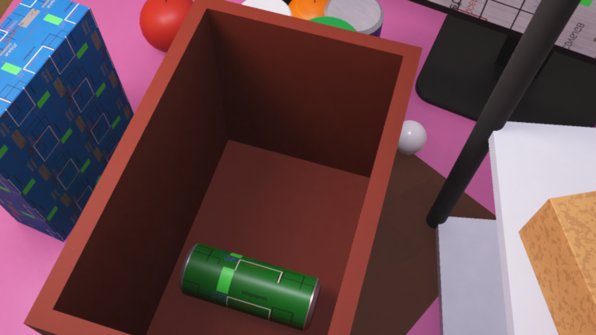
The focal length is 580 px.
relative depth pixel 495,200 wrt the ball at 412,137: -0.209 m
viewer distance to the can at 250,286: 0.548 m
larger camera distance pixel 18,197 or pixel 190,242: pixel 190,242
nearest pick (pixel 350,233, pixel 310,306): pixel 310,306
